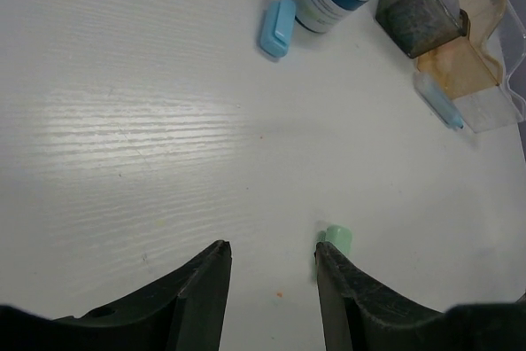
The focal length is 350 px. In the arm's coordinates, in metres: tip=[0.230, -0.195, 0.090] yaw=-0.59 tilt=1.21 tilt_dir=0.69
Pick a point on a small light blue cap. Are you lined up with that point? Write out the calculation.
Small light blue cap: pixel (278, 23)
Going straight down, the gripper lands at: (195, 260)
Offset right in the picture ≈ 0.046 m
Offset up in the picture ≈ 0.176 m
Picture right, in the arm's axes = (cos(yaw), sin(yaw)) = (cos(-0.59), sin(-0.59)) = (0.831, -0.556)
Picture up, in the arm's axes = (-sin(yaw), cos(yaw)) = (0.556, 0.831)
Move = offset right · picture right + offset up · picture up = 0.046 · (0.831, -0.556) + 0.176 · (0.556, 0.831) = (0.136, 0.121) m
New position = tip + move = (0.230, -0.195) + (0.136, 0.121) = (0.366, -0.074) m
Distance to move = √(0.136² + 0.121²) = 0.182 m
Lined up (within 0.02 m)? 0.182 ≥ 0.02, so no
